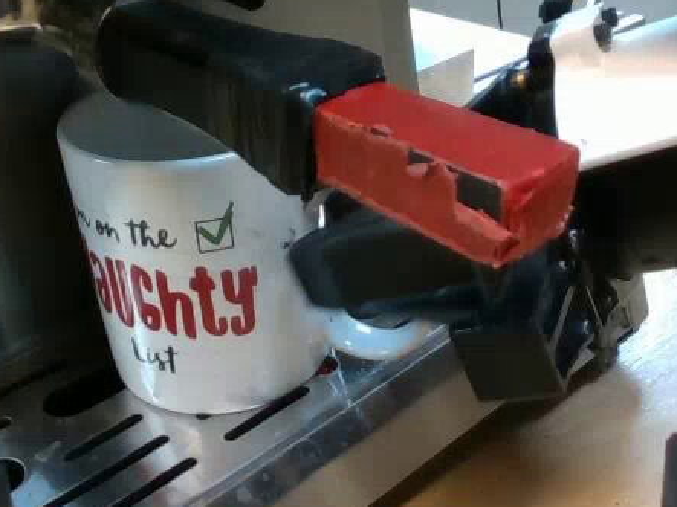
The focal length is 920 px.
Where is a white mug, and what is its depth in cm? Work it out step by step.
Pixel: (216, 330)
Endpoints: (58, 136), (302, 381)
Span in the image = sqrt((302 - 58)^2 + (381 - 136)^2) = 346 px
Actual span: about 11.4 cm
Depth = focal length * actual span / span in the image = 920 * 11.4 / 346 = 30.3 cm
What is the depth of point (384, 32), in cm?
42.3
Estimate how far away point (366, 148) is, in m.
0.165
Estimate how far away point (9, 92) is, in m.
0.310
